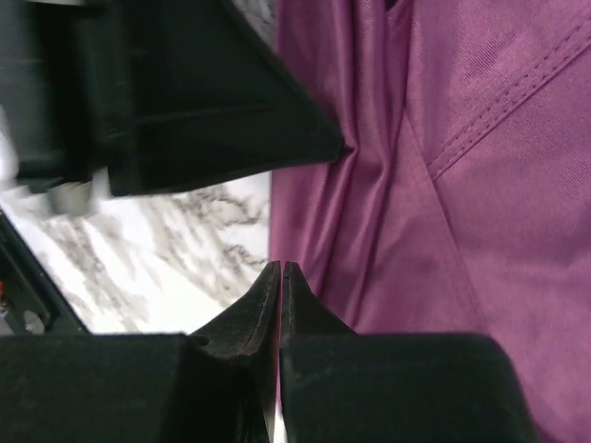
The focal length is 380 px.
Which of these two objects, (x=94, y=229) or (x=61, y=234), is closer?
(x=94, y=229)

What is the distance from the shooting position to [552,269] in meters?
0.133

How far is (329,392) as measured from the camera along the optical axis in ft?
0.101

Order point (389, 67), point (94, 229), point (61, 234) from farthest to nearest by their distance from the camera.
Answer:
1. point (61, 234)
2. point (94, 229)
3. point (389, 67)

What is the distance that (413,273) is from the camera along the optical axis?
0.161 metres

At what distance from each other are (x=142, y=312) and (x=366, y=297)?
17.9 centimetres

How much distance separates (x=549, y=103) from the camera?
0.392 feet

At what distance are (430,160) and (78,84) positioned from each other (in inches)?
4.62

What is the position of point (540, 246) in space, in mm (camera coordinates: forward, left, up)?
(133, -89, -9)

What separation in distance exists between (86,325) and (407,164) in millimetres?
309

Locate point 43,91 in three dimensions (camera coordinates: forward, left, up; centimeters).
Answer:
(7.8, 5.3, 2.7)

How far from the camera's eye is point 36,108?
7.9 centimetres

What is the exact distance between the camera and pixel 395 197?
0.154m

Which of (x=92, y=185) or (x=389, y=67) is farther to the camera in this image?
(x=389, y=67)

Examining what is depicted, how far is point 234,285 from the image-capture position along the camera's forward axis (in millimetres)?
218

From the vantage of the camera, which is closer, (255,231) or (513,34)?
(513,34)

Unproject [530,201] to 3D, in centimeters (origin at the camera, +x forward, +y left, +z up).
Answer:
(13.0, -8.3, 0.7)

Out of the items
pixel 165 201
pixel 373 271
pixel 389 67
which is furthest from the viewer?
pixel 165 201

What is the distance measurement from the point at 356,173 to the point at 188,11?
0.086m

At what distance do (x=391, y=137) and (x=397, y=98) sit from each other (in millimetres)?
14

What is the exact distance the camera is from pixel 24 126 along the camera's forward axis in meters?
0.080

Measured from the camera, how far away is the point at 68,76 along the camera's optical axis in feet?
0.281

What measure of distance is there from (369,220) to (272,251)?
5.1 cm
